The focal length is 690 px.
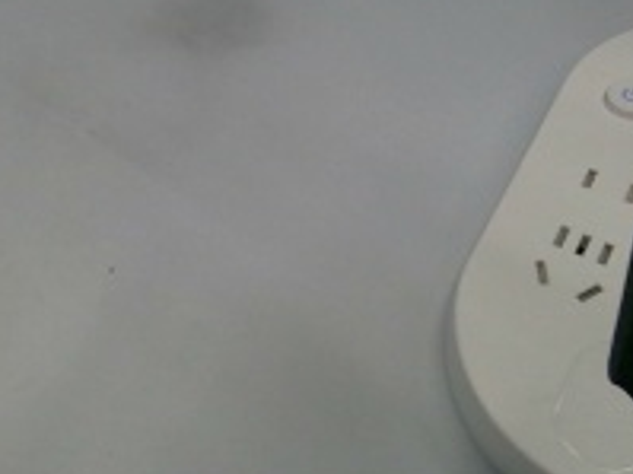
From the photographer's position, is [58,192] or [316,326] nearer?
[316,326]

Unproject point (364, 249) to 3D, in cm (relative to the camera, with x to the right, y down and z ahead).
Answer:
(1.7, 0.4, 26.1)

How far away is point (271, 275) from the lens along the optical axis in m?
0.258

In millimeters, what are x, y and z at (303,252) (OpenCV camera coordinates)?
(-6, 6, 262)

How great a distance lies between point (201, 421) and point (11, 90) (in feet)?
0.631

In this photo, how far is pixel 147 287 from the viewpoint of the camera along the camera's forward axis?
0.259m

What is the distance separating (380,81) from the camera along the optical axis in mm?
300

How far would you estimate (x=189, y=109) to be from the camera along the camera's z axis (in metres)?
0.301

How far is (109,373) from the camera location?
24.3 cm

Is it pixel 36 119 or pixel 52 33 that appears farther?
pixel 52 33

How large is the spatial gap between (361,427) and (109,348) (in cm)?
9.3

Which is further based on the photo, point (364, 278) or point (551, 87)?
point (551, 87)

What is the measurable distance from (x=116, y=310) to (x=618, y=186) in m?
0.176

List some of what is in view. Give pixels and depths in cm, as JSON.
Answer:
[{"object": "power button", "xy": [631, 100], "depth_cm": 24.5}]

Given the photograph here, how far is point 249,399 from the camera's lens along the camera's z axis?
0.236 metres

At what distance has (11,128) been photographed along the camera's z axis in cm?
30.6

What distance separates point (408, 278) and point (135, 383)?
103mm

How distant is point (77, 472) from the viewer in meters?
0.227
